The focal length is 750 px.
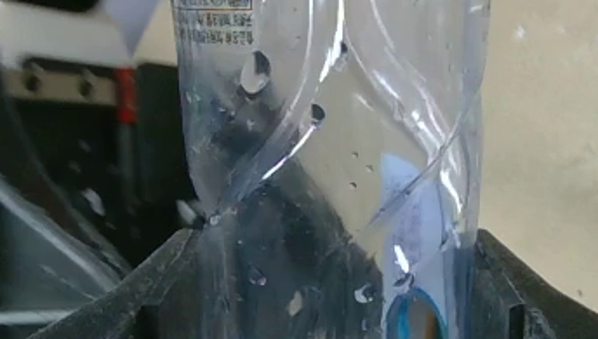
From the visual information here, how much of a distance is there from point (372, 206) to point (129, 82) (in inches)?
6.34

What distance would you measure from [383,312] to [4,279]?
114 millimetres

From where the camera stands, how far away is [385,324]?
0.392 feet

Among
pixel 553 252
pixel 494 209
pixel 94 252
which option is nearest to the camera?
pixel 94 252

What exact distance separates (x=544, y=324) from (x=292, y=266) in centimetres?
4.2

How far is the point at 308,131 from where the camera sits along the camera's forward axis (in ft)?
0.374

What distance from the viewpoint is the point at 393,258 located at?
11.8cm

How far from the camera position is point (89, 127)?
25.0 centimetres

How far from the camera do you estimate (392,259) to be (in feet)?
0.389

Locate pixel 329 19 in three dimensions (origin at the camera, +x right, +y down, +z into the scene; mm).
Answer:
(5, -22, 111)

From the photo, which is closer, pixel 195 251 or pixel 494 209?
pixel 195 251

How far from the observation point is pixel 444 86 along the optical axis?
11.4cm

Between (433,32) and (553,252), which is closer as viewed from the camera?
(433,32)

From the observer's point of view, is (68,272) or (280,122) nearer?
(280,122)

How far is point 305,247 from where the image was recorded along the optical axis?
0.118m

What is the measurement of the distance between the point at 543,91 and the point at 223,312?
341 millimetres

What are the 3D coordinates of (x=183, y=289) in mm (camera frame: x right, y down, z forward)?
(-17, 18, 113)

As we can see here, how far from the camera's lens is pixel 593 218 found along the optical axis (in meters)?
0.382

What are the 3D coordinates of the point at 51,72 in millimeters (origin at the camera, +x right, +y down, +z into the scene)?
(-78, -31, 242)

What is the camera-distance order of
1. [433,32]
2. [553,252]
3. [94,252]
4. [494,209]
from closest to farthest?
[433,32] → [94,252] → [553,252] → [494,209]

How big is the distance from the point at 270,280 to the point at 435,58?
1.70 inches

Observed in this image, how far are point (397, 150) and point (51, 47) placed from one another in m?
0.165

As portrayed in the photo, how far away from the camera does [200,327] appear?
0.398 ft
